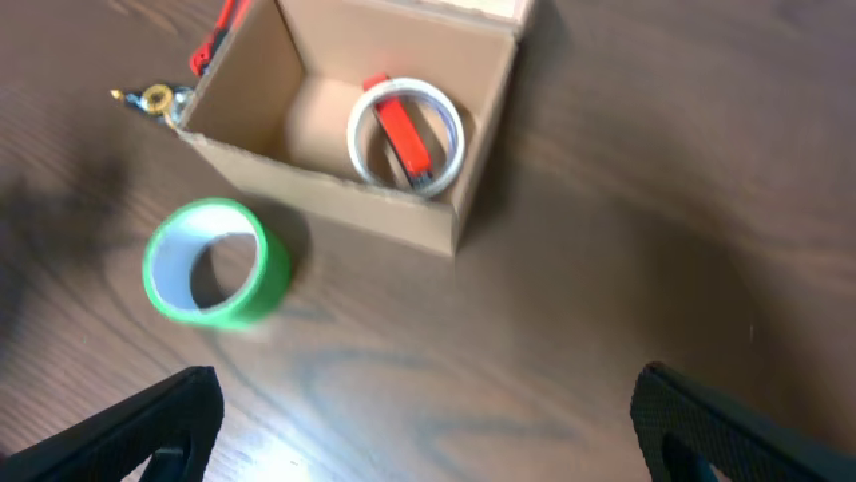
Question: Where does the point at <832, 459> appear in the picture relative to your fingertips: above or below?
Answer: Below.

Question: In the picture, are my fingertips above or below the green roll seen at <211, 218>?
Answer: Below.

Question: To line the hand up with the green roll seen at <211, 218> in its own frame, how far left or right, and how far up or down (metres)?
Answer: 0.164 metres to the left / 0.052 metres down.

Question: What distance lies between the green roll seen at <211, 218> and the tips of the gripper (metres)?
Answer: Approx. 0.291 metres.

